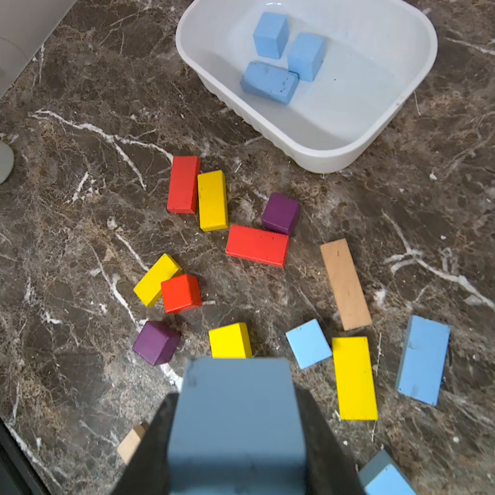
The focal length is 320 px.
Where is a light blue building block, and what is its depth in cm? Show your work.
Position in the image: (310, 346)
Edges: (293, 351), (324, 336)
Span in pixels = sqrt((324 - 293)^2 + (351 - 336)^2) = 34 px
Actual span ≈ 2.9 cm
Distance from the camera = focal length * actual span / span in pixels = 320 * 2.9 / 34 = 27.3 cm
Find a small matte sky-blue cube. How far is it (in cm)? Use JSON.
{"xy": [389, 491], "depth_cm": 23.4}
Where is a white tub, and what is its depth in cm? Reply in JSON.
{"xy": [382, 41], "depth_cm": 33.1}
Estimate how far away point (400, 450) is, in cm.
26.4
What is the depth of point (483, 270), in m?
0.282
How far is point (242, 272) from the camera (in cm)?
33.3
